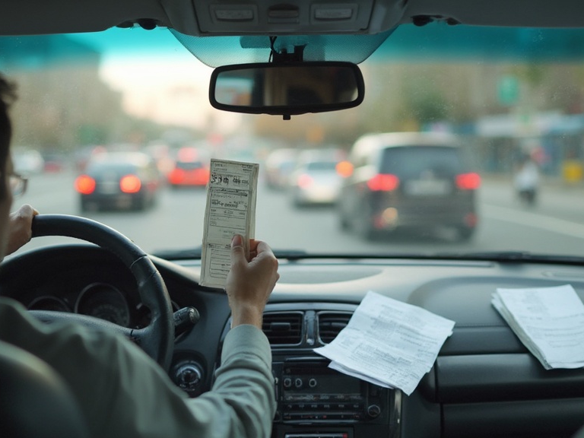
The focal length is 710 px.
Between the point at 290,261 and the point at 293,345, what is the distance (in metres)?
0.98

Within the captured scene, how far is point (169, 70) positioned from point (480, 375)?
115 inches

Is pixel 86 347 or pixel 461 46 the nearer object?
pixel 86 347

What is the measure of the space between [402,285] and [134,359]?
2454mm

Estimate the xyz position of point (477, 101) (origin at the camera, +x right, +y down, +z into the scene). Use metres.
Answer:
(1.55, -0.98, 5.93)

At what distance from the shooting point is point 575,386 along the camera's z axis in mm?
3327

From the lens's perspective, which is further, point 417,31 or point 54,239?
point 417,31

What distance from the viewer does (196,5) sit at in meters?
2.69

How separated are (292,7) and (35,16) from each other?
1253 mm

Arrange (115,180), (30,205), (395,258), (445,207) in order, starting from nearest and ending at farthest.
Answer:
(30,205)
(395,258)
(115,180)
(445,207)

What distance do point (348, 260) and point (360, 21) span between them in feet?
5.81

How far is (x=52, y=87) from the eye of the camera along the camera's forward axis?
13.7ft

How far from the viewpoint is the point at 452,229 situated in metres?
10.2

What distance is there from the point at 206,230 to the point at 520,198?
1558 centimetres

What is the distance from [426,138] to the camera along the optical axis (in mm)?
11546

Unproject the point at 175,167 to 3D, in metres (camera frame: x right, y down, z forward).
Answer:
(-3.14, -1.38, 19.02)

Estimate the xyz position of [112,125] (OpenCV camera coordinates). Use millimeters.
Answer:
(-1431, -744, 5644)

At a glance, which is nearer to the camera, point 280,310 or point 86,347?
point 86,347

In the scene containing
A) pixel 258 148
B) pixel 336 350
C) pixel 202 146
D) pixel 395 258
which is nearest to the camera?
pixel 336 350

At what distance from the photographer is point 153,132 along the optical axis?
6972 mm

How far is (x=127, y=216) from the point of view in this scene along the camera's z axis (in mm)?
7420

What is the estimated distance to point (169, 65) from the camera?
4.59 meters

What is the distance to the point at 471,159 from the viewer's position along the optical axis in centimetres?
1132
